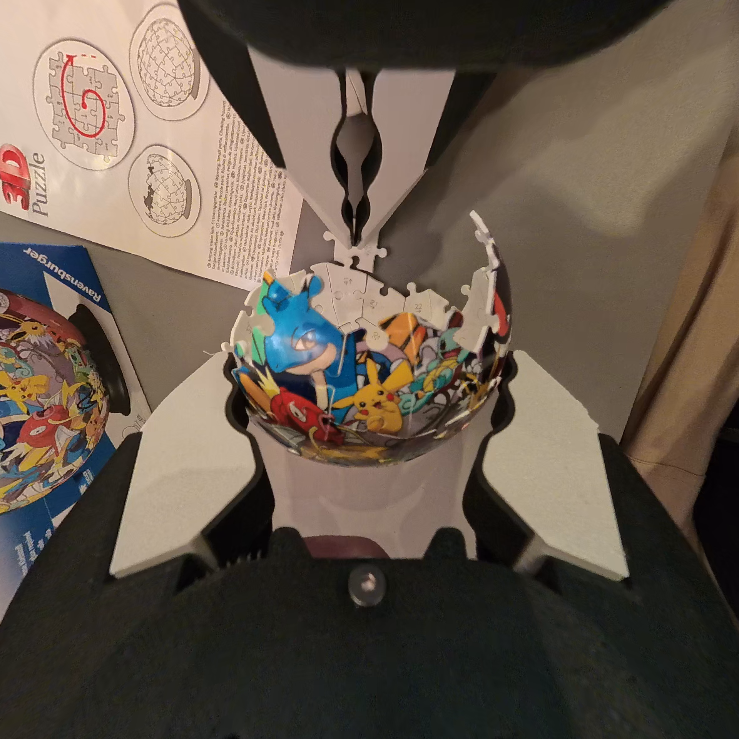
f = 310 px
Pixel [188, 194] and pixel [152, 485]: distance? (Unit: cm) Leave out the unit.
19.5
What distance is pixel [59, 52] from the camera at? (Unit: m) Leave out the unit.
0.178
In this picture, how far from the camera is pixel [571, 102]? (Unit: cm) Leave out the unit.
15.6
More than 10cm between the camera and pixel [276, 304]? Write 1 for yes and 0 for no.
0
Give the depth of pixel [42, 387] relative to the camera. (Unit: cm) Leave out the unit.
18.2
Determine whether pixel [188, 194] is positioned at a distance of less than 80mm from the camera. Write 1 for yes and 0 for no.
0
